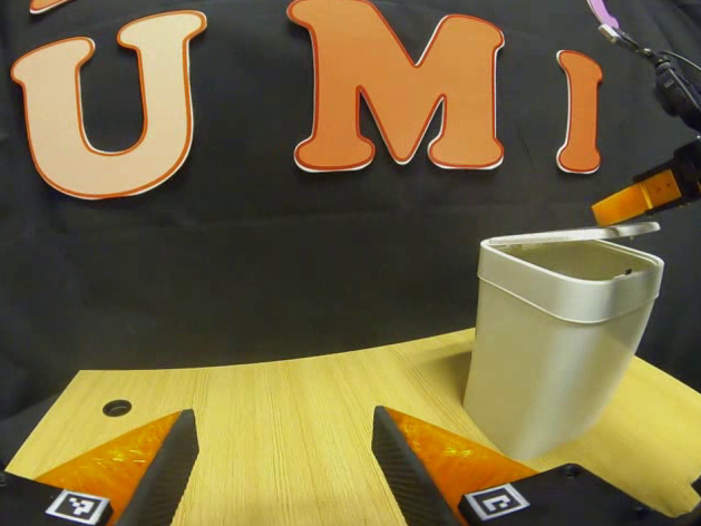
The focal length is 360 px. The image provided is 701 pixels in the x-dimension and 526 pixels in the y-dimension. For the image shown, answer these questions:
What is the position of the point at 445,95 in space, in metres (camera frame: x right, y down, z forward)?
(0.160, -0.290, 0.486)

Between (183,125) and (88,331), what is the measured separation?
1.393 ft

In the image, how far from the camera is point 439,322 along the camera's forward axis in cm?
67.9

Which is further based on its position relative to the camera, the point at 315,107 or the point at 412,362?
the point at 412,362

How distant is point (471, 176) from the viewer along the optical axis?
22.09 inches

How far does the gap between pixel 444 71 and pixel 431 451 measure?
1.829ft

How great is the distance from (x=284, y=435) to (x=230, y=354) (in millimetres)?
205

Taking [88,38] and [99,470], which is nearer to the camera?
[99,470]

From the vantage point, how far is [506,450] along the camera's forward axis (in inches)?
15.17

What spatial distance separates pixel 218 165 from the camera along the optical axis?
1.443ft

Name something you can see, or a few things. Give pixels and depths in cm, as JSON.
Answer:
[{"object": "white garbage bin", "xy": [554, 354], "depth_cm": 32.3}]

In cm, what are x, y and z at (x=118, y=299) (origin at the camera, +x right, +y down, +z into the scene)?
(-36.3, 6.8, 47.5)

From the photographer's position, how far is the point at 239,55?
14.98 inches

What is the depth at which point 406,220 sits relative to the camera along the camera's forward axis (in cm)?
55.9

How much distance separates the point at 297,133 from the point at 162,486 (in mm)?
468

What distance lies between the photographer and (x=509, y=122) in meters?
0.538

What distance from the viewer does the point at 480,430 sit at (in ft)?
1.455

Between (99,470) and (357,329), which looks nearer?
(99,470)
